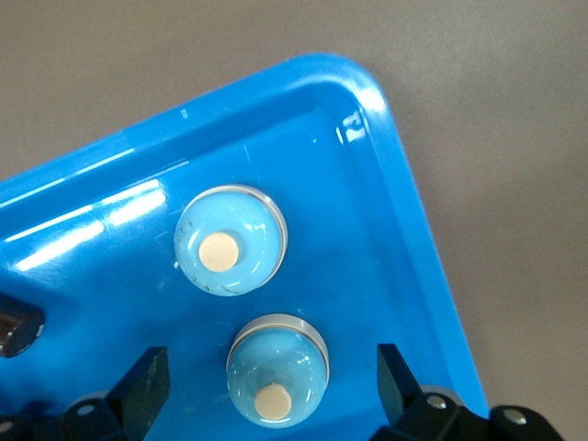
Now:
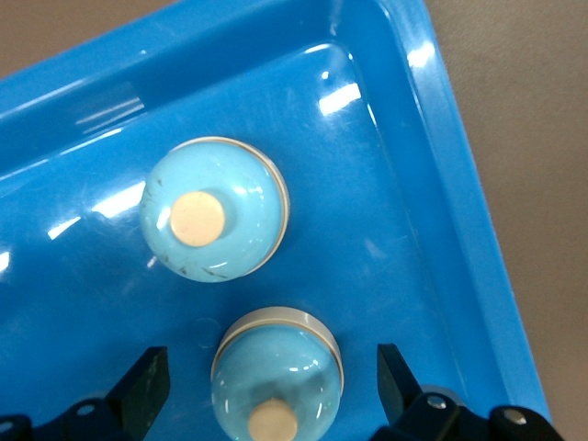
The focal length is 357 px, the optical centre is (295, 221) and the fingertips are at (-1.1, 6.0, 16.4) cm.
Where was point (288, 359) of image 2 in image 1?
[285, 354]
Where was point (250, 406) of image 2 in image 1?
[256, 389]
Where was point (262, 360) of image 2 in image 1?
[265, 355]
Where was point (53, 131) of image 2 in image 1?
[110, 181]
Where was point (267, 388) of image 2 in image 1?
[269, 375]
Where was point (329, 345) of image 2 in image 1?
[317, 345]
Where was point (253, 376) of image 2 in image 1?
[258, 366]
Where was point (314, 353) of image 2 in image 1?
[306, 350]
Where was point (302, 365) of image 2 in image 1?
[296, 359]
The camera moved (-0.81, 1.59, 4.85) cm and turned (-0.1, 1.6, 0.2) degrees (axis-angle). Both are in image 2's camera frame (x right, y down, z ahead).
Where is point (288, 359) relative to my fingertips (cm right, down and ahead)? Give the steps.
In image 1: (285, 354)
Lens distortion: small
With the camera's turn undone = (285, 354) rotated by (0.1, -1.6, -0.2) degrees = (275, 353)
Disparity in x = 275 - 288 = -13 px
Pixels from centre = 275 - 295 = -20 px
Depth = (focal length * move right - pixels from centre * move ahead) / disparity = (357 * (-0.81) - (-20) * 4.85) / (-13) = (-289.17 - (-97)) / (-13) = -192.17 / (-13) = 14.8 cm
Right of the camera = (x - centre x) * depth / focal length = (288 - 295) * 14.8 / 357 = -0.3 cm
Down from the camera = (y - centre y) * depth / focal length = (359 - 221) * 14.8 / 357 = 5.7 cm
Offset = (right, down, depth) - fingertips = (-0.3, 5.7, 14.8) - (-1.1, 6.0, 16.4) = (0.8, -0.3, -1.6) cm
If I closed now, would that point be between the fingertips? yes
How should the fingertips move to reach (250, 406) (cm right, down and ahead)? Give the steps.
In image 1: (256, 389)
Lens distortion: small
With the camera's turn undone = (256, 389) rotated by (0.1, -1.6, -0.2) degrees = (247, 389)
Disparity in y = 389 - 406 = -17 px
Pixels from centre = 389 - 221 = 168 px
Depth = (focal length * move down - pixels from centre * move ahead) / disparity = (357 * 1.59 - 168 * 4.85) / (-17) = (567.63 - 814.8) / (-17) = -247.17 / (-17) = 14.5 cm
Right of the camera = (x - centre x) * depth / focal length = (250 - 295) * 14.5 / 357 = -1.8 cm
Down from the camera = (y - centre y) * depth / focal length = (406 - 221) * 14.5 / 357 = 7.5 cm
Offset = (right, down, depth) - fingertips = (-1.8, 7.5, 14.5) - (-1.1, 6.0, 16.4) = (-0.7, 1.5, -1.9) cm
If I closed now, would that point be between the fingertips? maybe
